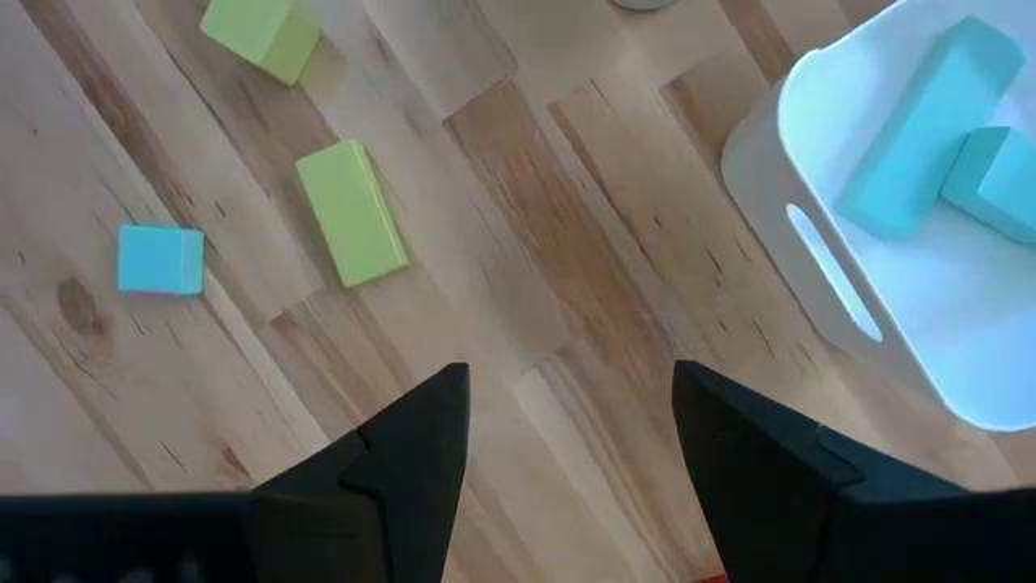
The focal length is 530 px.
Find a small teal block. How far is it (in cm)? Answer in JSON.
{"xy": [159, 251], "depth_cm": 23.7}
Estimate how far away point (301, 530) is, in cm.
4.4
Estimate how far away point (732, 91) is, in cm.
24.2
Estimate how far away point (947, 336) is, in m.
0.244
